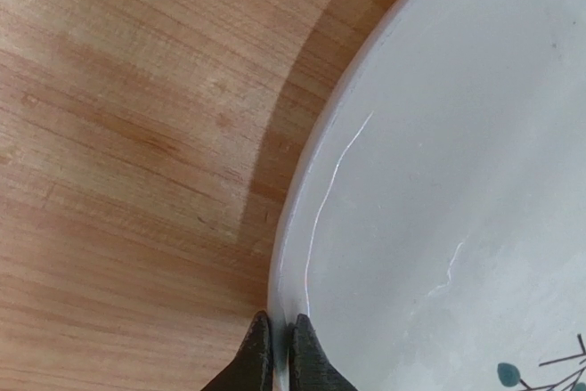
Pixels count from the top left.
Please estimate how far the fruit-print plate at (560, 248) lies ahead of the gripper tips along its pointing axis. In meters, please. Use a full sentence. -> The forward distance from the fingertips along the gripper's pointing direction to the fruit-print plate at (560, 248) is 0.030 m.
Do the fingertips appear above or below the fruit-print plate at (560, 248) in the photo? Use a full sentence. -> In the photo, the fingertips are below the fruit-print plate at (560, 248).
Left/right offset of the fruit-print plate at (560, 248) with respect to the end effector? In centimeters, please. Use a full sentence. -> Relative to the jaws, the side-to-side position of the fruit-print plate at (560, 248) is 8.1 cm to the right.
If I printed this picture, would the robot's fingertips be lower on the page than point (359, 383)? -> No.
